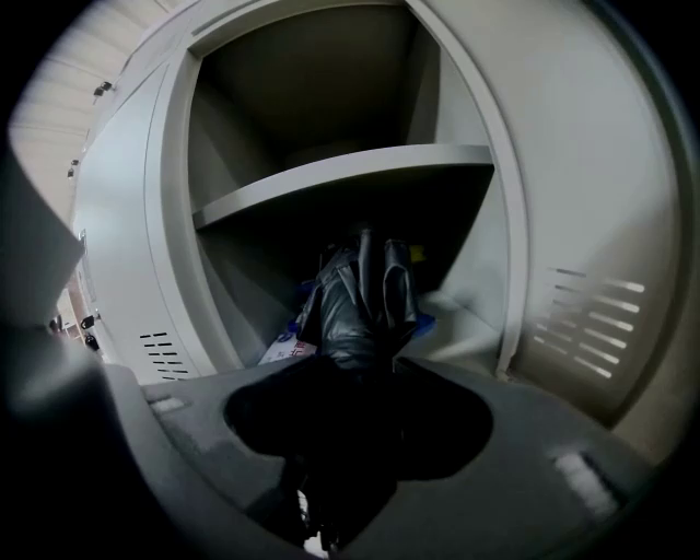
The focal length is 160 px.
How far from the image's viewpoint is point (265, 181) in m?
0.125

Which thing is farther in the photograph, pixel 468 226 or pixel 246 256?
pixel 246 256

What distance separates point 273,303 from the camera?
276mm

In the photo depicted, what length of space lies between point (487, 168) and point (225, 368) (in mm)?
322

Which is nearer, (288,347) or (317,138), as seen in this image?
(288,347)

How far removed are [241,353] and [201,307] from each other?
0.093 meters

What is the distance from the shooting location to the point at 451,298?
0.272 meters

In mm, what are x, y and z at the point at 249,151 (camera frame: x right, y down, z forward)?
(-200, -245, 247)

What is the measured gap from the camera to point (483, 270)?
0.175 metres

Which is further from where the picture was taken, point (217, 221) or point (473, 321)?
point (473, 321)

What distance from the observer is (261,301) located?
24.2cm

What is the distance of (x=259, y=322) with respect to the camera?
224 millimetres

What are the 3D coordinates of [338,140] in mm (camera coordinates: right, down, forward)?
(-41, -402, 408)

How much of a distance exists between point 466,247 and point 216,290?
323 mm

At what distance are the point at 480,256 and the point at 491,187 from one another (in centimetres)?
8.4

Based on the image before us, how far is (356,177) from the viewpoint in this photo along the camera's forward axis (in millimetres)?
127

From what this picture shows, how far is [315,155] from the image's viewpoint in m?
0.424
